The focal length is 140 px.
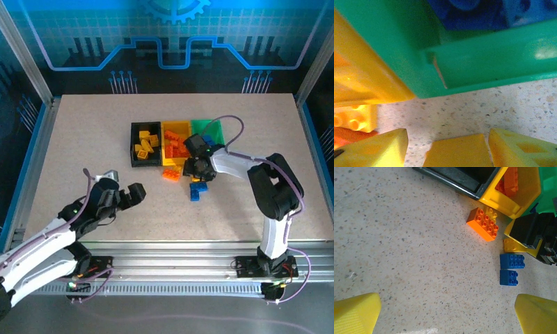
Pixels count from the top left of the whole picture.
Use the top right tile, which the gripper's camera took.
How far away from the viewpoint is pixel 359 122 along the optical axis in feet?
0.323

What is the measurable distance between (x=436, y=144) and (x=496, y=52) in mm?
80

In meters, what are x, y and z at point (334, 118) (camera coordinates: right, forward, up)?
(-0.084, 0.103, -0.026)

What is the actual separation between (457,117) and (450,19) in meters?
0.066

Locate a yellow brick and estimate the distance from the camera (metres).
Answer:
(456,151), 0.087 metres

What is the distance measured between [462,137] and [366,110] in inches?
2.89

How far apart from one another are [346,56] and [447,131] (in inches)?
3.22

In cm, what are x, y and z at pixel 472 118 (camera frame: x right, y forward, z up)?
(1.9, 9.8, -2.4)

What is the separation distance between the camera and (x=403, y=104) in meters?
0.105

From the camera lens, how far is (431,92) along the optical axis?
0.200 ft

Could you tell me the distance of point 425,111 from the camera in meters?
0.103

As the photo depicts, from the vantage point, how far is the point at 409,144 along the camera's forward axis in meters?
0.110

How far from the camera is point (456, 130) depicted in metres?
0.101

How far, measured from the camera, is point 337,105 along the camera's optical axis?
2.87 inches

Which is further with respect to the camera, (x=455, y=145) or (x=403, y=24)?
(x=455, y=145)

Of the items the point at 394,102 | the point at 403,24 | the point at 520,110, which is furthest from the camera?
the point at 520,110

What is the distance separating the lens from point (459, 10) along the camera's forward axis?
0.056 metres

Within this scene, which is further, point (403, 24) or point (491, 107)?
point (491, 107)
